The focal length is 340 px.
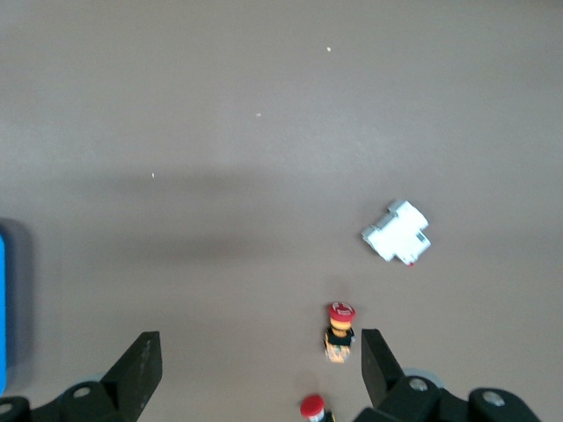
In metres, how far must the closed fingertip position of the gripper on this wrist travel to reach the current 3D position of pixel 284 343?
0.370

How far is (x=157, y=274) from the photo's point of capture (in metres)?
0.488

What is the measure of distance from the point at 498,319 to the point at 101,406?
57.2 centimetres

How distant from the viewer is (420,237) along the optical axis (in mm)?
457

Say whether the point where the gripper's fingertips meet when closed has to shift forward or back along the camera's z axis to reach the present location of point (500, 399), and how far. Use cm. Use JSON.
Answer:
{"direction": "back", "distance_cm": 7.1}

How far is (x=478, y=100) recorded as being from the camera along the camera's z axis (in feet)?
1.526

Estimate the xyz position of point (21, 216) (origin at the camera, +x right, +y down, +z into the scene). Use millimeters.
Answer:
(-366, 6, 470)

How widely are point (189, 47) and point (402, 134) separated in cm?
30.9

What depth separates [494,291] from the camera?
505mm

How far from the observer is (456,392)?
1.730 ft

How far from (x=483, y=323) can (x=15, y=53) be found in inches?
29.78

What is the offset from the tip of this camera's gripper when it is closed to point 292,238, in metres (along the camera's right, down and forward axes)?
(0.023, -0.022, 0.322)

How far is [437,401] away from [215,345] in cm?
45.6

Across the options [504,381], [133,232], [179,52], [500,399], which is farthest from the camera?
[504,381]

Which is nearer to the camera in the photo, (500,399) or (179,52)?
(500,399)

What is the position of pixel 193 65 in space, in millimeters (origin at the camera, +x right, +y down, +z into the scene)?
(-120, -195, 449)

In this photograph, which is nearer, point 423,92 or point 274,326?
point 423,92

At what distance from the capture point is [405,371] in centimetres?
52.0

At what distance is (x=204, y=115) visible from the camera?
1.504 ft

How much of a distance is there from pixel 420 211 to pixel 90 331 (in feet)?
1.677

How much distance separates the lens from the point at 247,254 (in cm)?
48.7

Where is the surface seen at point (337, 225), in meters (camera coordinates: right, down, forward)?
(0.076, 0.019, 0.485)

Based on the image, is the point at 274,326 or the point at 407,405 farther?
the point at 274,326

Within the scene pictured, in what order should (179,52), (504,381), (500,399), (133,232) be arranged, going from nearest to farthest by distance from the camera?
(500,399), (179,52), (133,232), (504,381)

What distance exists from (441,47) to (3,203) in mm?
636

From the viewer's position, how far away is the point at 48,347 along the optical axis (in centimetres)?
49.8

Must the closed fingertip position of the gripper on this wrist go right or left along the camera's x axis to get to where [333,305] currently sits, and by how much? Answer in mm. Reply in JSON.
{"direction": "right", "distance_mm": 84}
